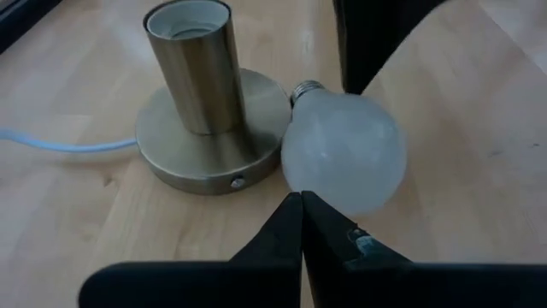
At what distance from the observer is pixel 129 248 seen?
0.144 meters

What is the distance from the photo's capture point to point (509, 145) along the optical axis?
18.4 centimetres

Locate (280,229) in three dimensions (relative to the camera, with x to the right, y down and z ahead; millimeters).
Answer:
(1, 19, 73)

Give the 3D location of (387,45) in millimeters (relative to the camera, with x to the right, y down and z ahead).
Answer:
(58, -58, 143)

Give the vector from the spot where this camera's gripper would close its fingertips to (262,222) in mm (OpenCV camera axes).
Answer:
(-17, 17, 43)

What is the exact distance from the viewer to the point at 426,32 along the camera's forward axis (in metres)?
0.278

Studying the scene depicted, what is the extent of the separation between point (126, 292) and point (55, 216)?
162 mm

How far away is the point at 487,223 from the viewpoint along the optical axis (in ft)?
0.489

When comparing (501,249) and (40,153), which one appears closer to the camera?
(501,249)

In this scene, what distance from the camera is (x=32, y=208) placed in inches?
6.32

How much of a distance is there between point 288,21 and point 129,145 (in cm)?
21.0

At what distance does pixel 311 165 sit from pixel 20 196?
0.580 feet

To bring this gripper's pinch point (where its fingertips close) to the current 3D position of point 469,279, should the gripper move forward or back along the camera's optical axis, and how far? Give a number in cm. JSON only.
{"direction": "back", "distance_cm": 7.4}

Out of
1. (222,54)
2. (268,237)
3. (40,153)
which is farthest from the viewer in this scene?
(40,153)

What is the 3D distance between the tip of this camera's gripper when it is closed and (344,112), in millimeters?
50

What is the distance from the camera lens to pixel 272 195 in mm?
163

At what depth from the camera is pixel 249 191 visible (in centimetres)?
16.5

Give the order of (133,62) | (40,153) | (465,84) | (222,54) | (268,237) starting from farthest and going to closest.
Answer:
(133,62)
(465,84)
(40,153)
(222,54)
(268,237)

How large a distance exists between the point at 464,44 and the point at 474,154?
14.3 cm

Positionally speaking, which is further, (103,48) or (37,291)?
(103,48)

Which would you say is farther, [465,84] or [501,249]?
[465,84]

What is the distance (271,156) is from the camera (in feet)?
0.533

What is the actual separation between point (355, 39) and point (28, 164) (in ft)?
0.715

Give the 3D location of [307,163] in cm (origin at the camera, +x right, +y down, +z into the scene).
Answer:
(1.4, 0.3, 12.5)

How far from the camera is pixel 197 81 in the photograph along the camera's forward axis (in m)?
0.131

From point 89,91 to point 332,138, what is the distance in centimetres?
21.5

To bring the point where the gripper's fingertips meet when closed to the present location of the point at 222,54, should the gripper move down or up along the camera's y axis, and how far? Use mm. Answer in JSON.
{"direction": "up", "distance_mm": 67}
